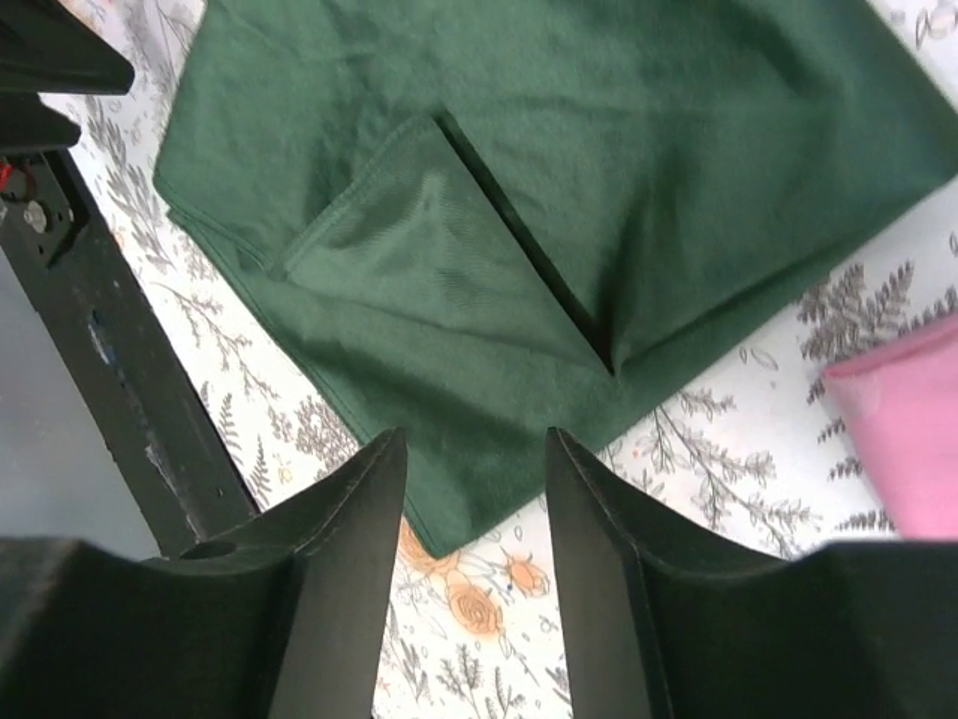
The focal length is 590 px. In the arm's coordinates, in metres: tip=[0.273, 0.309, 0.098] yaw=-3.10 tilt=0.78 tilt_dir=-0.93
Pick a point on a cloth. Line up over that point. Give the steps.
Cloth: pixel (503, 217)
Where the gripper would land: (582, 372)
Gap right in the picture ≈ -0.032 m
Gap up in the picture ≈ 0.054 m
Picture right, in the arm's axes = (cos(yaw), sin(yaw)) = (cos(-3.10), sin(-3.10)) = (-0.999, -0.042)
Picture up, in the arm's axes = (-sin(yaw), cos(yaw)) = (0.042, -0.999)
Move = gap right · picture right + gap up · picture up = -0.032 · (-0.999, -0.042) + 0.054 · (0.042, -0.999) = (0.034, -0.053) m
Target = tip + move = (0.273, 0.309) + (0.034, -0.053) = (0.307, 0.256) m
Distance to move = √(0.034² + (-0.053)²) = 0.063 m
Lined up before moving (within 0.02 m)? 0.063 ≥ 0.02, so no
